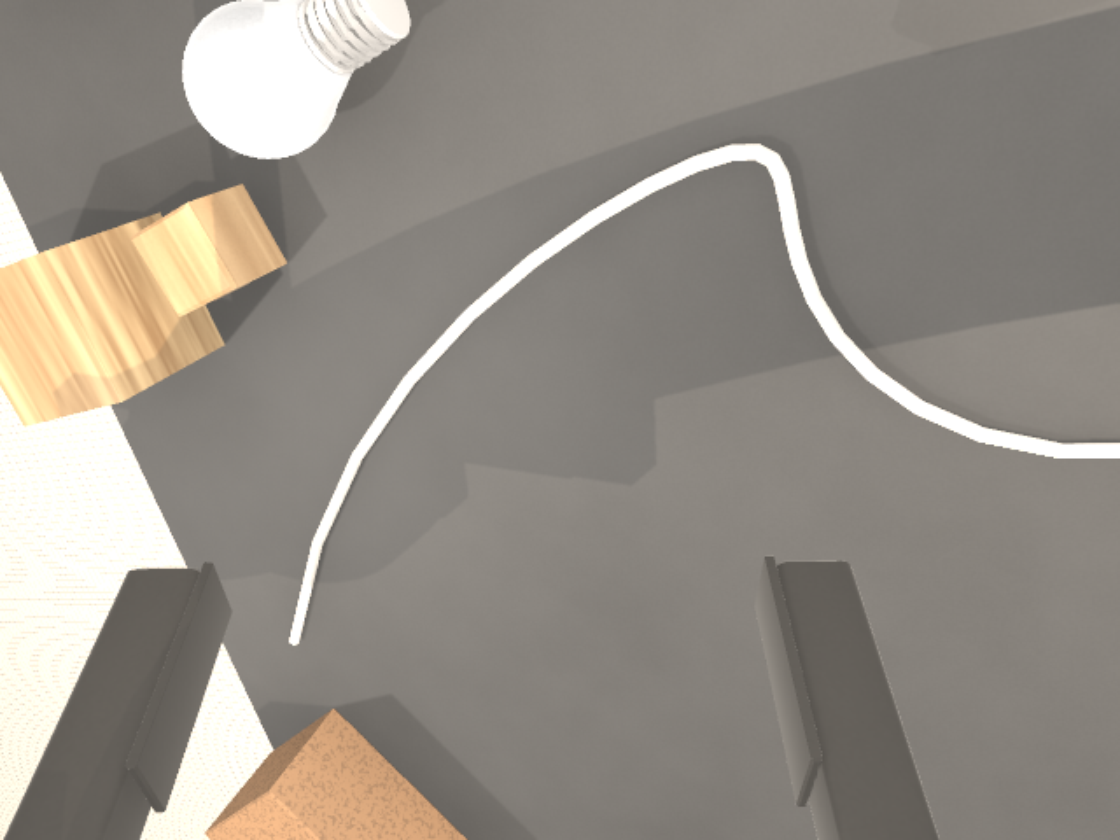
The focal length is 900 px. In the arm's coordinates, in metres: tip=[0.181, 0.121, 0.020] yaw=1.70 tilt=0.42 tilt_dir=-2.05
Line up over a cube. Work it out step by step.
Cube: at (91, 328)
Going straight down, the gripper lands at: (649, 353)
Offset right in the image ~ -0.134 m
Offset up in the image ~ 0.004 m
Image right, in the arm's axes = (cos(yaw), sin(yaw)) = (cos(1.70), sin(1.70)) = (-0.129, 0.992)
Image up, in the arm's axes = (-sin(yaw), cos(yaw)) = (-0.992, -0.129)
Move = offset right * image right + offset up * image up = -0.134 * (-0.129, 0.992) + 0.004 * (-0.992, -0.129) = (0.013, -0.133) m
Target = tip + move = (0.181, 0.121) + (0.013, -0.133) = (0.194, -0.012) m
Length of the move = sqrt(0.013**2 + (-0.133)**2) = 0.134 m
Lined up before moving (within 0.02 m)? 0.134 >= 0.02, so no
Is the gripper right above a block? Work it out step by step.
Block: at (209, 249)
Going straight down, the gripper lands at: (649, 353)
Offset right in the image ~ -0.106 m
Offset up in the image ~ 0.023 m
Image right, in the arm's axes = (cos(yaw), sin(yaw)) = (cos(1.70), sin(1.70)) = (-0.129, 0.992)
Image up, in the arm's axes = (-sin(yaw), cos(yaw)) = (-0.992, -0.129)
Move = offset right * image right + offset up * image up = -0.106 * (-0.129, 0.992) + 0.023 * (-0.992, -0.129) = (-0.009, -0.108) m
Target = tip + move = (0.181, 0.121) + (-0.009, -0.108) = (0.172, 0.013) m
Length of the move = sqrt((-0.009)**2 + (-0.108)**2) = 0.108 m
Lined up (within 0.02 m)? 0.108 >= 0.02, so no
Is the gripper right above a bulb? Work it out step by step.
Bulb: at (282, 67)
Going straight down, the gripper lands at: (649, 353)
Offset right in the image ~ -0.073 m
Offset up in the image ~ 0.066 m
Image right, in the arm's axes = (cos(yaw), sin(yaw)) = (cos(1.70), sin(1.70)) = (-0.129, 0.992)
Image up, in the arm's axes = (-sin(yaw), cos(yaw)) = (-0.992, -0.129)
Move = offset right * image right + offset up * image up = -0.073 * (-0.129, 0.992) + 0.066 * (-0.992, -0.129) = (-0.056, -0.081) m
Target = tip + move = (0.181, 0.121) + (-0.056, -0.081) = (0.125, 0.040) m
Length of the move = sqrt((-0.056)**2 + (-0.081)**2) = 0.098 m
Lined up (within 0.02 m)? 0.098 >= 0.02, so no
